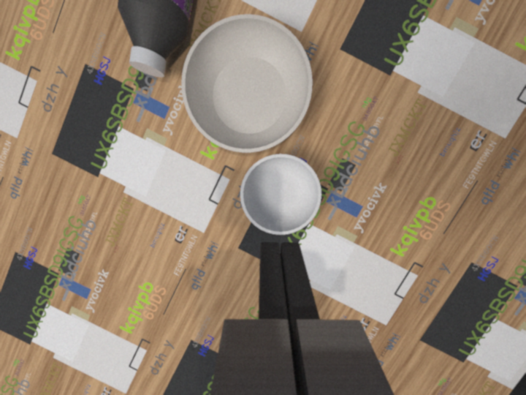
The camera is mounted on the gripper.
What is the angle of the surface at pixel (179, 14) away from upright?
18 deg

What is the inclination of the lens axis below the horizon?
83 deg

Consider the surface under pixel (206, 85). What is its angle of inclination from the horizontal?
38 deg

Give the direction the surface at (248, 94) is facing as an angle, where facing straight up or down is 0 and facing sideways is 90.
0 deg

